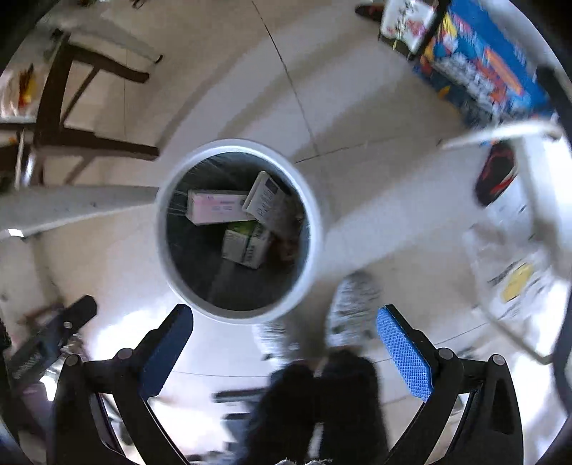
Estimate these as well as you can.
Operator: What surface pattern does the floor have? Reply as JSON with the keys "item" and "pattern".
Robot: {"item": "floor", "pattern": "large pale tiles with thin dark lines between them"}
Operator: What's farther from the viewpoint: the point @ (315, 215) or the white box @ (218, 207)?
Robot: The white box.
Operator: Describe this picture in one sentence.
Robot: A gripper with blue pads is held above a tiled floor, over a round pale-rimmed container with a few small boxes inside, while someone's legs and shoes show at the bottom.
Operator: Which one's nearer, the spot at (434, 175) or the spot at (309, 220)?
Robot: The spot at (309, 220).
Operator: Estimate the distance from the camera to the spot at (198, 346).
Robot: Roughly 67.6 centimeters.
Operator: The green-and-white box @ (247, 247) closer than 57 centimeters to the lens? Reply YES or NO.
Robot: YES.
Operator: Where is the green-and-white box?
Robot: It is inside the round container, below the other small boxes in the picture.
